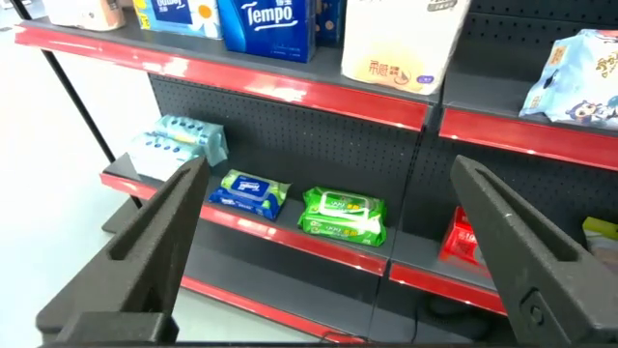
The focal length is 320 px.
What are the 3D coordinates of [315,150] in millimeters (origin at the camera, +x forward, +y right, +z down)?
(885, 19, -80)

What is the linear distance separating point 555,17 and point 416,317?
816 mm

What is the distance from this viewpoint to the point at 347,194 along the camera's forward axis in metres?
0.73

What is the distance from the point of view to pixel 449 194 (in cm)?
80.9

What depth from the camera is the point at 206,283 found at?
988 mm

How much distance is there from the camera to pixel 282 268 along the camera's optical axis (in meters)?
1.04

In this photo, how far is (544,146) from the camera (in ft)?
1.34

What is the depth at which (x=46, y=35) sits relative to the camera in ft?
1.96

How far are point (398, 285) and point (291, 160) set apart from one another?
0.53 meters

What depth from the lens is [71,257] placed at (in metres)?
1.24

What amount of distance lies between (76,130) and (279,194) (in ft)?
5.22

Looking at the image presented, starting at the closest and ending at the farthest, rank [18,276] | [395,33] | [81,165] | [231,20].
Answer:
[395,33]
[231,20]
[18,276]
[81,165]

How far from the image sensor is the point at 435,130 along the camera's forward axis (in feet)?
1.47

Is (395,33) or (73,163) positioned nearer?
(395,33)

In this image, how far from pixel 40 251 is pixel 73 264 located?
7.33 inches

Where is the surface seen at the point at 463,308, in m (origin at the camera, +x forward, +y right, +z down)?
(0.944, 0.466, 0.392)

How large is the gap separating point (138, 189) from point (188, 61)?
1.478 feet

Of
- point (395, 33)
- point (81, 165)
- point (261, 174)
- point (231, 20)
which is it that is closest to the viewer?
point (395, 33)

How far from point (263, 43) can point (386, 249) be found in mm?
499

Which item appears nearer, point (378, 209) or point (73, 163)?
point (378, 209)

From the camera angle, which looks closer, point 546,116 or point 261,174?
point 546,116

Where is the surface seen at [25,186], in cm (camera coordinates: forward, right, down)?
(147.9, -134.2, 3.3)

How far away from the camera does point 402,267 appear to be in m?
0.69
